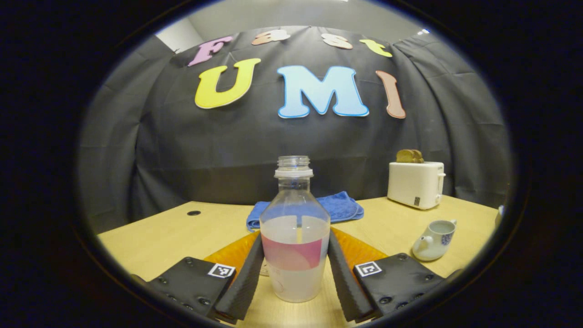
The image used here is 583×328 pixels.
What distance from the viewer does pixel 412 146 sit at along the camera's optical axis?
55.0cm

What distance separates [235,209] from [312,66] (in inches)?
30.78

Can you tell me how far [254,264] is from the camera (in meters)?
0.082

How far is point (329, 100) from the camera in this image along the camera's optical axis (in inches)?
20.21

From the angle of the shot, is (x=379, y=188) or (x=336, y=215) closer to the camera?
(x=336, y=215)

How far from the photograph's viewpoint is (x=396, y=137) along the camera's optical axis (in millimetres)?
543

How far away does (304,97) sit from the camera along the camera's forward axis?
514 mm

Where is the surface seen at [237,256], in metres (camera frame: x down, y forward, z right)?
(0.077, 0.084, -0.042)

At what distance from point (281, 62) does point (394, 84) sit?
61.6 centimetres

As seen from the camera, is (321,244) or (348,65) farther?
(348,65)

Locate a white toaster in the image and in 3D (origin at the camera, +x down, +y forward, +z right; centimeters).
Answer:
(415, 184), at (7.1, 35.4, 41.2)

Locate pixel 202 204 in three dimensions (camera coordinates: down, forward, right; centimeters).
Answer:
(20.6, 57.5, -42.5)

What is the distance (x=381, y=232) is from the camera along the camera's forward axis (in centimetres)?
28.1

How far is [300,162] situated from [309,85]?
0.543 metres

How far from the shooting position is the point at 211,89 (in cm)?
51.5

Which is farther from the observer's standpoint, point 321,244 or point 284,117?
point 284,117

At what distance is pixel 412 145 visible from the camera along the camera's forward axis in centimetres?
55.0

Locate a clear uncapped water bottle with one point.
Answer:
(294, 200)

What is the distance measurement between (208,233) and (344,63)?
3.135 ft

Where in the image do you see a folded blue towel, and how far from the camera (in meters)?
(339, 207), 0.432 meters
